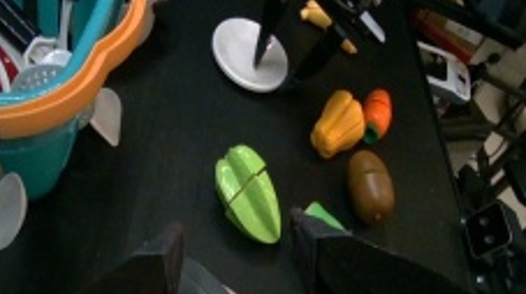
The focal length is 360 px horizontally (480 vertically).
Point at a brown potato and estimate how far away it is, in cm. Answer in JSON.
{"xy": [369, 184], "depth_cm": 37.4}
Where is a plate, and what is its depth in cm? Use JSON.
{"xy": [235, 40], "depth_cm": 47.4}
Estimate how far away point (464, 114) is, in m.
0.938
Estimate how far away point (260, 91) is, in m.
0.449
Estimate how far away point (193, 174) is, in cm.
36.7
